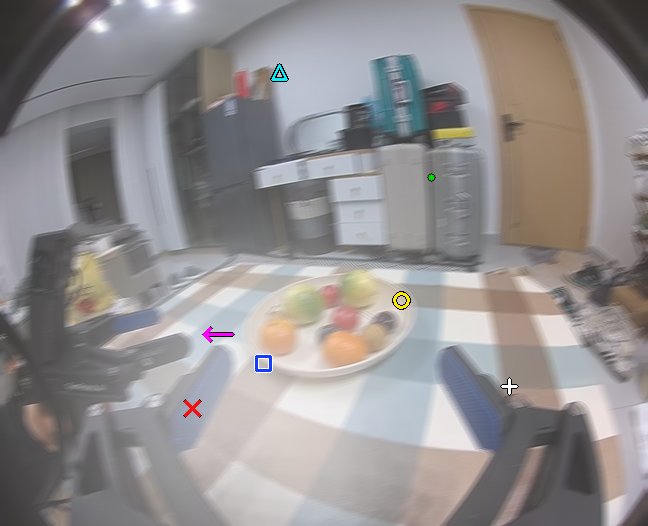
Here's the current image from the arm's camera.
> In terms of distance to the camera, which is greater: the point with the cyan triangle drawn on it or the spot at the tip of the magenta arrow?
The point with the cyan triangle drawn on it.
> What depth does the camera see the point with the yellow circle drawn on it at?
About 340 millimeters.
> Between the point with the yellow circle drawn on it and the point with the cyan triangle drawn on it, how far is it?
About 3067 millimeters.
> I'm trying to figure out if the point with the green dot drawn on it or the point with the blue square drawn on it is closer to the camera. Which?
The point with the blue square drawn on it.
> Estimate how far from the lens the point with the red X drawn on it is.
About 67 millimeters.
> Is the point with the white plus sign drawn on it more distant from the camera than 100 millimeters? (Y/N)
Y.
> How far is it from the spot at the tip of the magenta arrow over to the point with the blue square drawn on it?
About 144 millimeters.
